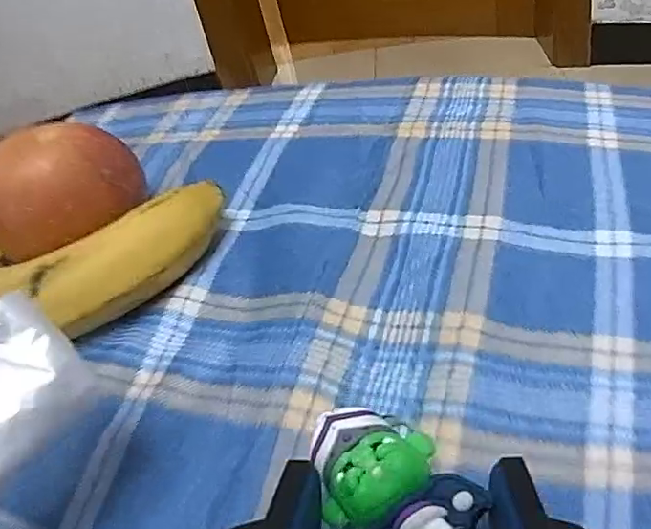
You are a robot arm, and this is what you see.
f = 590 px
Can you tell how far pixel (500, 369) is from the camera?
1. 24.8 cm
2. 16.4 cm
2

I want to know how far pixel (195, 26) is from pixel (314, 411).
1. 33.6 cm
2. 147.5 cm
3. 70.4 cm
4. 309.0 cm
2

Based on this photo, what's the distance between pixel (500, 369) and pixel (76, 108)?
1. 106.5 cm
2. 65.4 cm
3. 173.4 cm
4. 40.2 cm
3

